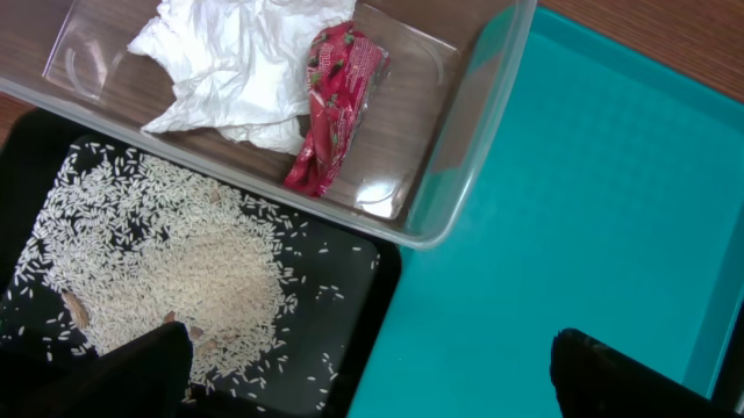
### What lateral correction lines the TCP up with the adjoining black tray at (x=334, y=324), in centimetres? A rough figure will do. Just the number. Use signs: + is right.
-3

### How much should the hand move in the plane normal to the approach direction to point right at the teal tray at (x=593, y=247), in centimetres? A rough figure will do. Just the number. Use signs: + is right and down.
19, 10

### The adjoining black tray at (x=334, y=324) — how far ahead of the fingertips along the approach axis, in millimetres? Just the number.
158

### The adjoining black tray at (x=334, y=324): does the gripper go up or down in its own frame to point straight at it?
down

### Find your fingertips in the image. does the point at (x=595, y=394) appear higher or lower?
lower

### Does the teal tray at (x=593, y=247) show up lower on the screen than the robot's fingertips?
no

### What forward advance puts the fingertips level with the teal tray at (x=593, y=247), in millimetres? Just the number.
208

